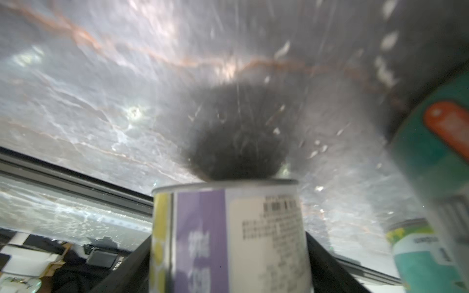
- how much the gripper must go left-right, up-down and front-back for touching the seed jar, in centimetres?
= 0.1 left, 3.8 up and 2.3 back
